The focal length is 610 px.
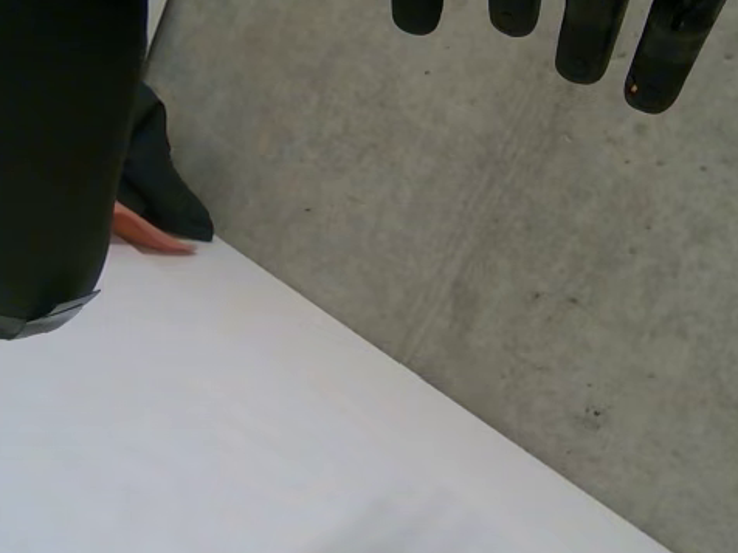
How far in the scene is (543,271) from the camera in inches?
25.47

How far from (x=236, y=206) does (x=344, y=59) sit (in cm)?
25.0

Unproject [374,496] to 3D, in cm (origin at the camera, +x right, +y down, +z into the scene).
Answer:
(0.4, 16.3, 46.1)

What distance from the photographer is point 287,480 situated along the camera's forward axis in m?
0.43

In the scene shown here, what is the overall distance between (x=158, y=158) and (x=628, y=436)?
0.60m

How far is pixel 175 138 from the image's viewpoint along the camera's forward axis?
89.9 cm

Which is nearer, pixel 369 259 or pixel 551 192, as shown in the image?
pixel 551 192

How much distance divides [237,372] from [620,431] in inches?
15.15

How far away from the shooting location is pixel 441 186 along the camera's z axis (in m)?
0.70

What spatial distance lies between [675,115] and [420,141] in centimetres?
27.3

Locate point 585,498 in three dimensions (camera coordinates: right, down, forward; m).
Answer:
(0.220, 0.225, 0.621)

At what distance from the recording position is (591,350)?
0.63 m

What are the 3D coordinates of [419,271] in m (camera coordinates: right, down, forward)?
(0.060, -0.006, 0.718)

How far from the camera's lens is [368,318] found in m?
0.75

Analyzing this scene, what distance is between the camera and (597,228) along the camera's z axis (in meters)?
0.62

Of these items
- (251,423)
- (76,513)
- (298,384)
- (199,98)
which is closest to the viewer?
(76,513)

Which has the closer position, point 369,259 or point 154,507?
point 154,507

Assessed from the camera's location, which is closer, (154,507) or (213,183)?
(154,507)

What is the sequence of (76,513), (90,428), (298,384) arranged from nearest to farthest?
(76,513) → (90,428) → (298,384)

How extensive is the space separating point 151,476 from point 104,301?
0.724 ft

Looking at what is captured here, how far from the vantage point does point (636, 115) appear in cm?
59.3

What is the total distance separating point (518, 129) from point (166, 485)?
0.49m

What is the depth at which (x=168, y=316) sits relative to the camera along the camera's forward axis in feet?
1.89
